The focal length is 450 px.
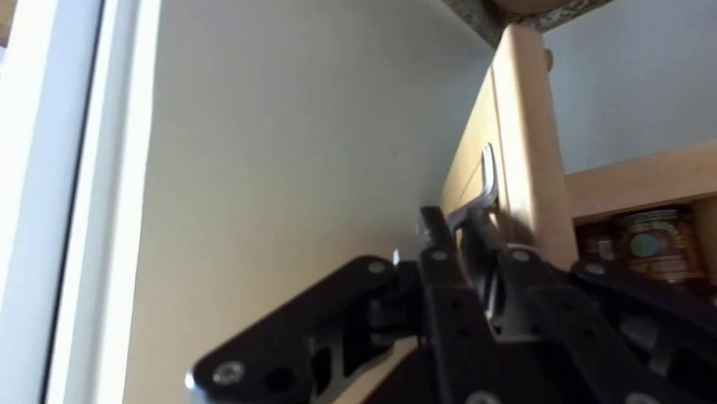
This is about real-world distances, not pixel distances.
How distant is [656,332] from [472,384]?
62 mm

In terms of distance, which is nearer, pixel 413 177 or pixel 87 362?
pixel 87 362

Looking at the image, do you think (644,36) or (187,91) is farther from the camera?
(644,36)

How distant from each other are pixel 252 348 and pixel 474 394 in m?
0.045

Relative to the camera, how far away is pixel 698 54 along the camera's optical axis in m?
0.630

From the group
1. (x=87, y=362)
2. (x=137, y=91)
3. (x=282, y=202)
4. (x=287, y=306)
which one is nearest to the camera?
(x=287, y=306)

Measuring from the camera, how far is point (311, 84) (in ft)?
1.515

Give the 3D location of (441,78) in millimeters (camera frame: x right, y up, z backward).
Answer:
(126, 187, -675)

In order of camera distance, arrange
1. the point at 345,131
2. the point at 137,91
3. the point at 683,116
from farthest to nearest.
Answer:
the point at 683,116, the point at 345,131, the point at 137,91

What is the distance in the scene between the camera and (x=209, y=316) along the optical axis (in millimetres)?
329

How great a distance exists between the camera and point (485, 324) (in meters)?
0.091

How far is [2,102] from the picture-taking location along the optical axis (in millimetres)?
428

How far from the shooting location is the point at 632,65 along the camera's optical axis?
0.689 m

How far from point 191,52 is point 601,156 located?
623 mm

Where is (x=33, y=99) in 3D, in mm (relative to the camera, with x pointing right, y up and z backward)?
(-278, 88, -395)

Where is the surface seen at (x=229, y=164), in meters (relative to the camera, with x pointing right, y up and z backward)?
(-0.105, 0.030, -0.370)

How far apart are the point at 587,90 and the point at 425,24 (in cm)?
29.5

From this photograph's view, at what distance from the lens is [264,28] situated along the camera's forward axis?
0.430m

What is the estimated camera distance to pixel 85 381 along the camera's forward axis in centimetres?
31.0

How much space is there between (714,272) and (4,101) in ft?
2.088

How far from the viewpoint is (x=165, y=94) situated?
345 millimetres

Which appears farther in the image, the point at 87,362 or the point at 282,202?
the point at 282,202

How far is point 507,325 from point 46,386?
0.381 metres
